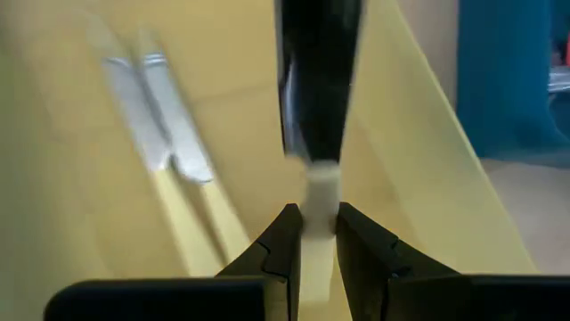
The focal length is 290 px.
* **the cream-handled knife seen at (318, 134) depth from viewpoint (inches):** 3.2
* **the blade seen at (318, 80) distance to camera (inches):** 2.9
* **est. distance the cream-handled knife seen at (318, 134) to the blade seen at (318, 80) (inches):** 0.6
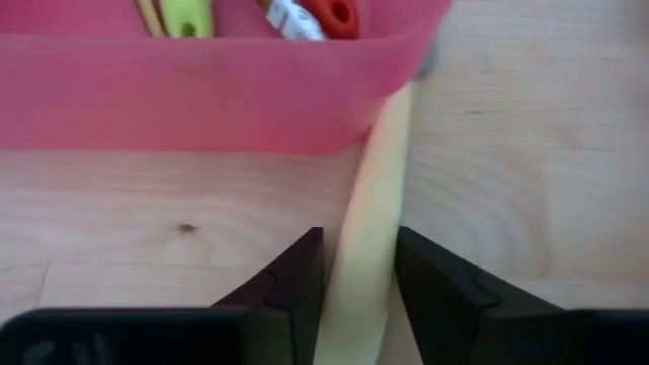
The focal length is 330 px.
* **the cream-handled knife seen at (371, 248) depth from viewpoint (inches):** 3.6
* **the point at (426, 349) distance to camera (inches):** 3.2
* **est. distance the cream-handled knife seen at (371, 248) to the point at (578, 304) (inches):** 2.6
